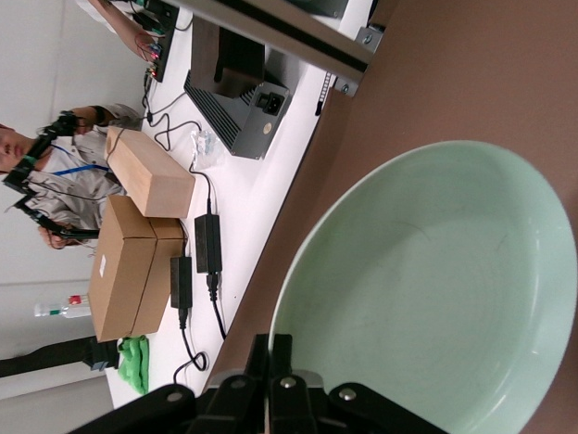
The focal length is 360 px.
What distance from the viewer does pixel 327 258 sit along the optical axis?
0.502 feet

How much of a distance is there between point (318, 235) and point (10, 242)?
2221 millimetres

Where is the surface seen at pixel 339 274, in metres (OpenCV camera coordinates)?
(0.022, 0.026, 0.158)

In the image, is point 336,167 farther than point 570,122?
Yes

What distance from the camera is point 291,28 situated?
0.33 metres

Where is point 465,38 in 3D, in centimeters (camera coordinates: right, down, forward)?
(16.1, -16.3, 32.5)

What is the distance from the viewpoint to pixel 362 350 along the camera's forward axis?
0.17m

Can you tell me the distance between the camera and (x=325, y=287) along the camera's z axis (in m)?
0.16

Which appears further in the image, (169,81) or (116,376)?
(116,376)

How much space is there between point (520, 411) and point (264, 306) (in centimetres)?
39.2

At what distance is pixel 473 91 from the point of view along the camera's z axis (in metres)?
0.32

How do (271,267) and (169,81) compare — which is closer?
(271,267)

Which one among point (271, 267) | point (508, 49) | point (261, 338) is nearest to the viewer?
point (261, 338)

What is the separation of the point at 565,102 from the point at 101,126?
1561 mm

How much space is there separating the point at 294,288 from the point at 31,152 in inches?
64.76

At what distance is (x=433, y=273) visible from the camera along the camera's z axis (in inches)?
6.90

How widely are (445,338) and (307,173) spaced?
325 mm

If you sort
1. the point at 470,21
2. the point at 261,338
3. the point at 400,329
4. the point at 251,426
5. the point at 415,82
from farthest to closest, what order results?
the point at 415,82 → the point at 470,21 → the point at 400,329 → the point at 261,338 → the point at 251,426

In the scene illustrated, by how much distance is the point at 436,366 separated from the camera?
0.612 ft

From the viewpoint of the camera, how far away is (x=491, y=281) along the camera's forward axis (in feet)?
0.62

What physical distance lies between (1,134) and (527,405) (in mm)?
1740

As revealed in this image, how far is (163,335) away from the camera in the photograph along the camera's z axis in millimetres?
850

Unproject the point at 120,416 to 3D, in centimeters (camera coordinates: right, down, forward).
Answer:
(-4.7, 5.6, 10.0)
